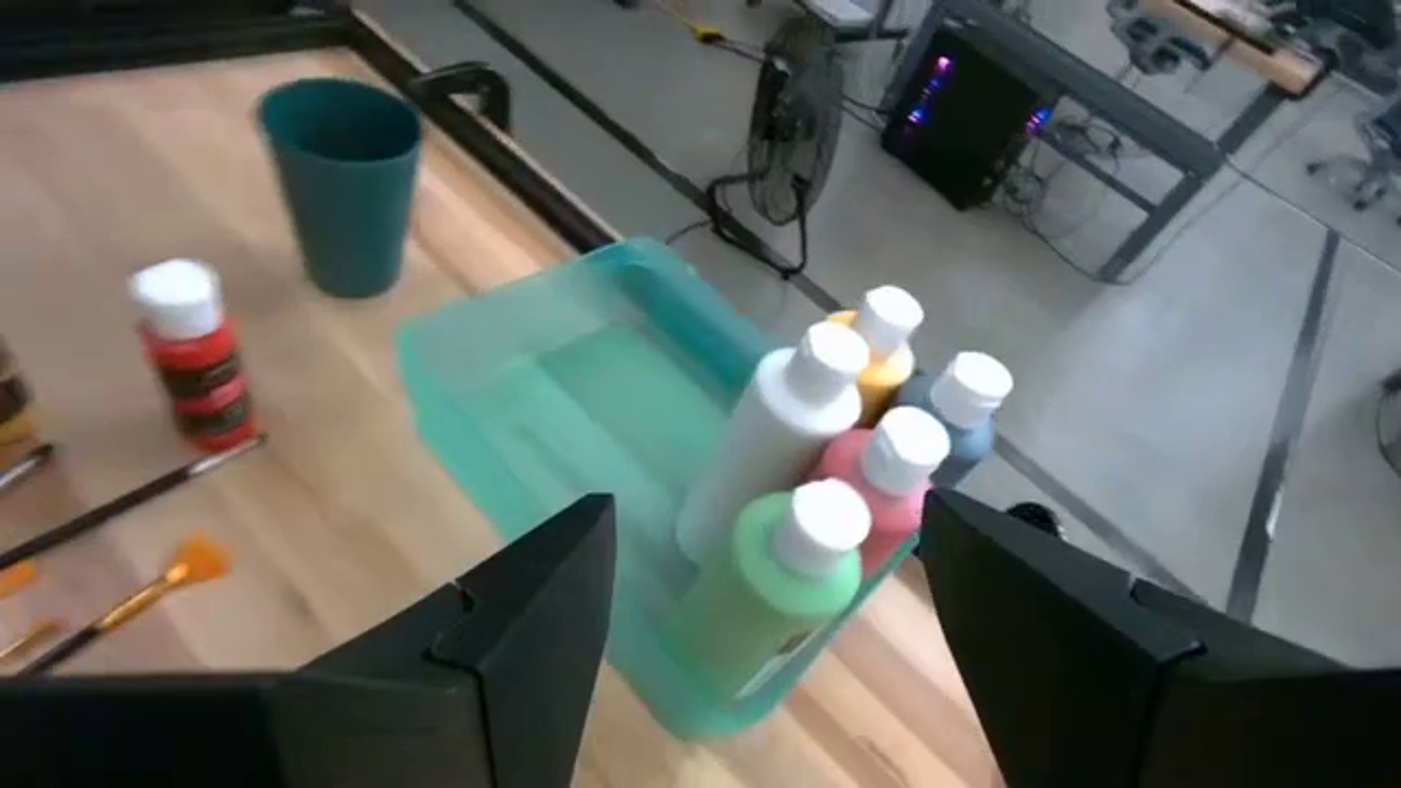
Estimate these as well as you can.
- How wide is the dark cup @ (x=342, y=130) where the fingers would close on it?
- 7 cm.
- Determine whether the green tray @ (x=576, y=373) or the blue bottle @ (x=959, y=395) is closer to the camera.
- The blue bottle.
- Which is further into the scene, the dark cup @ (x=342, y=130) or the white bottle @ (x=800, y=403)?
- The dark cup.
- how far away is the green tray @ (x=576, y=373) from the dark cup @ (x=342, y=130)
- 20 cm.
